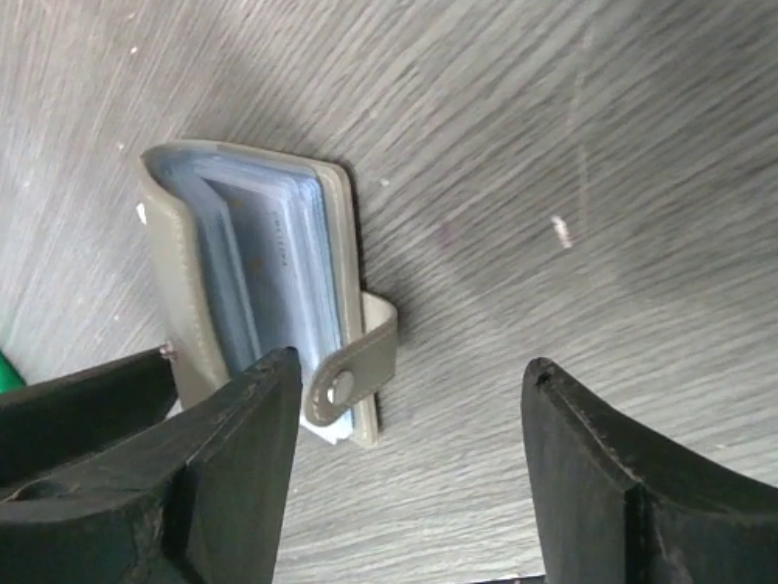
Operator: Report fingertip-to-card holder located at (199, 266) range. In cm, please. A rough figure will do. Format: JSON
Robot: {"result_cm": 9}
